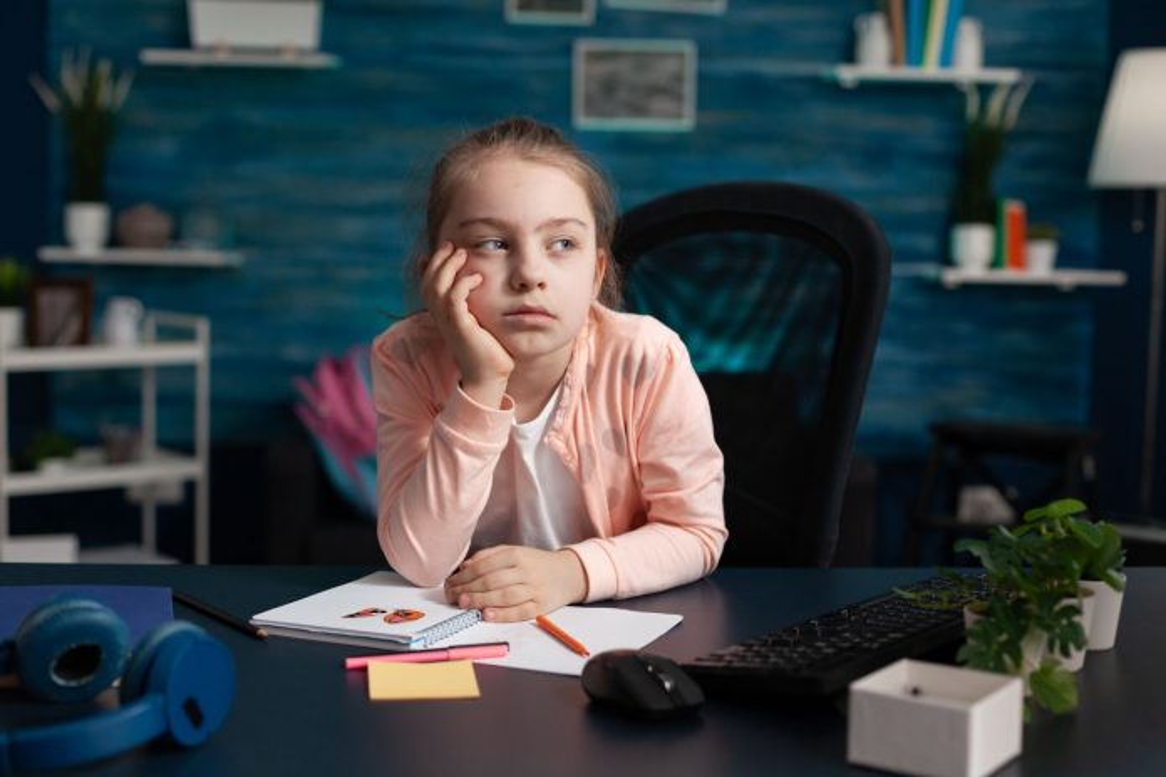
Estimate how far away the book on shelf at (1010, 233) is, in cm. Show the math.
Opposite edges: (1011, 198), (1009, 269)
Physical span ≈ 20.4 cm
Span in the image = √((1011 − 1009)² + (269 − 198)²) = 71 px
Focal length ≈ 1450 px
Distance from the camera = focal length × physical span / span in the image = 1450 × 20.4 / 71 = 416.6 cm
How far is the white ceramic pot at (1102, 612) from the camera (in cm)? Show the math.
Opposite edges: (1102, 581), (1105, 651)
Physical span ≈ 5.2 cm
Span in the image = √((1105 − 1102)² + (651 − 581)²) = 70 px
Distance from the camera = focal length × physical span / span in the image = 1450 × 5.2 / 70 = 107.7 cm
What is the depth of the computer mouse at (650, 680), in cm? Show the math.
Opposite edges: (581, 670), (704, 701)
Physical span ≈ 8.0 cm
Span in the image = √((704 − 581)² + (701 − 670)²) = 127 px
Distance from the camera = focal length × physical span / span in the image = 1450 × 8.0 / 127 = 91.3 cm
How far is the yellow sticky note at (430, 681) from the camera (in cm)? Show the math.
Opposite edges: (367, 682), (477, 679)
Physical span ≈ 7.4 cm
Span in the image = √((477 − 367)² + (682 − 679)²) = 110 px
Distance from the camera = focal length × physical span / span in the image = 1450 × 7.4 / 110 = 97.5 cm
